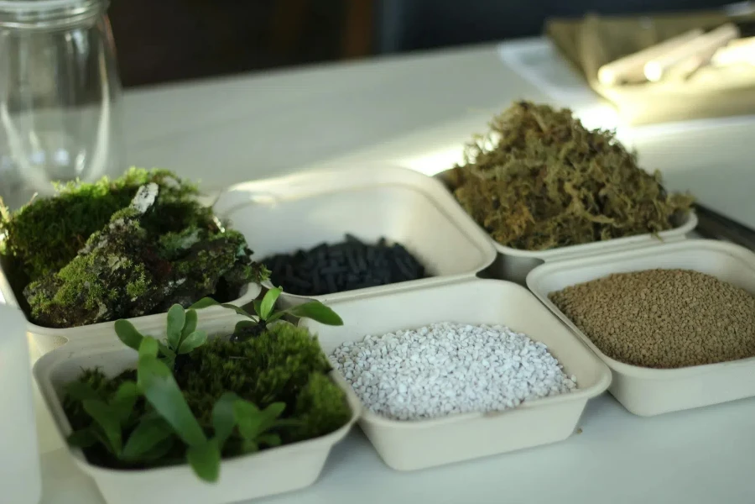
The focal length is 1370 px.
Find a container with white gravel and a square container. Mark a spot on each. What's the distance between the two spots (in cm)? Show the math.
Container with white gravel: pixel (486, 359), depth ≈ 67.9 cm
Square container: pixel (468, 425), depth ≈ 62.1 cm
Difference across the image ≈ 2.8 cm
Depth difference = 67.9 - 62.1 = 5.8 cm
Straight-line distance = sqrt(difference across the image^2 + depth difference^2) = sqrt(2.8^2 + 5.8^2) = 6.4 cm
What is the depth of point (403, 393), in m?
0.655
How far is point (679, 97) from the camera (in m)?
0.953
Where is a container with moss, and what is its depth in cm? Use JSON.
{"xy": [559, 190], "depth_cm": 78.9}
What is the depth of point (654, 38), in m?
1.043
